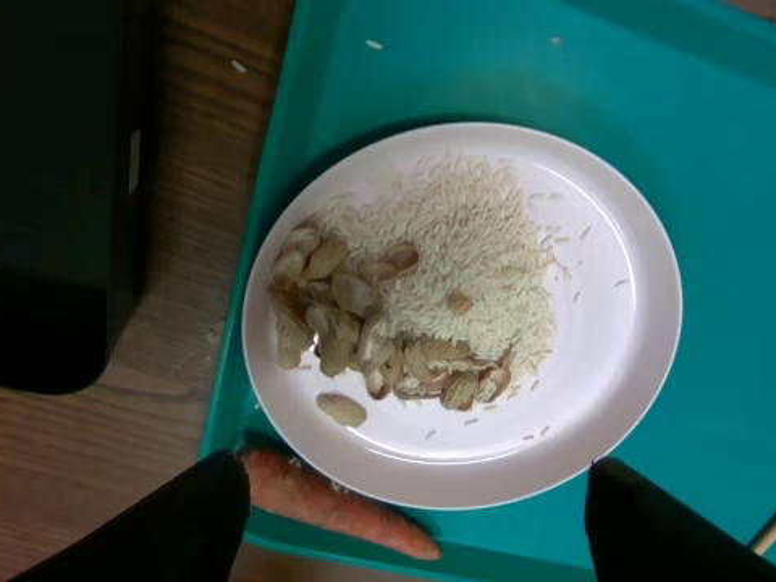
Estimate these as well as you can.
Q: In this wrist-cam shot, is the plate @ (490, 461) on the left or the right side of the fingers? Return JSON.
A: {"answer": "right"}
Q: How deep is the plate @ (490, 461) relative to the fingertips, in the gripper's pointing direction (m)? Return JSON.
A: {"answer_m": 0.134}
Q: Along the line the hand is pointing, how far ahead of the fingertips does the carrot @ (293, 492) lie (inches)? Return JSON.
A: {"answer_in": 4.6}
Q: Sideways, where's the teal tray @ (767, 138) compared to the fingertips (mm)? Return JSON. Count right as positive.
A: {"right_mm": 144}
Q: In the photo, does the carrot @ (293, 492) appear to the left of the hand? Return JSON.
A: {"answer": true}
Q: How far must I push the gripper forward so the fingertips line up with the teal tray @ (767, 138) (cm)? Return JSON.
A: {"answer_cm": 15.0}
